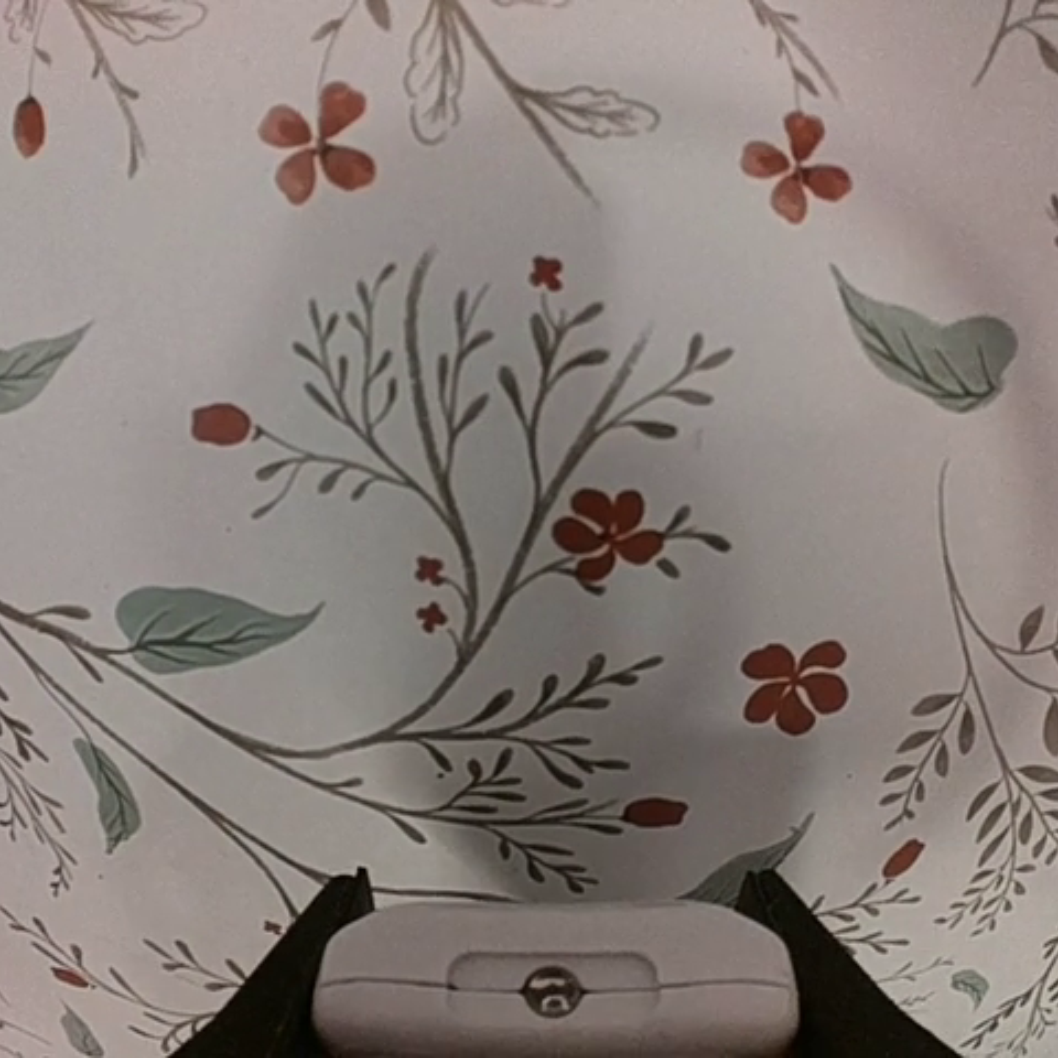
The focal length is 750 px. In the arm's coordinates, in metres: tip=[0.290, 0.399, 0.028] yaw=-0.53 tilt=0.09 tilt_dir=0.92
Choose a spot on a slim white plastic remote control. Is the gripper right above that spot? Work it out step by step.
Slim white plastic remote control: at (677, 979)
Where the gripper would land: (552, 830)
Gap right in the image ~ 0.011 m
Gap up in the image ~ 0.020 m (as if seen from straight overhead; perspective puts the point's pixel below the landing spot)
Image right, in the arm's axes = (cos(yaw), sin(yaw)) = (cos(-0.53), sin(-0.53)) = (0.863, -0.506)
Image up, in the arm's axes = (-sin(yaw), cos(yaw)) = (0.506, 0.863)
Move = gap right * image right + gap up * image up = 0.011 * (0.863, -0.506) + 0.020 * (0.506, 0.863) = (0.020, 0.012) m
New position = tip + move = (0.290, 0.399) + (0.020, 0.012) = (0.310, 0.411) m
Length of the move = sqrt(0.020**2 + 0.012**2) = 0.023 m
Lined up (within 0.02 m)? 0.023 >= 0.02, so no
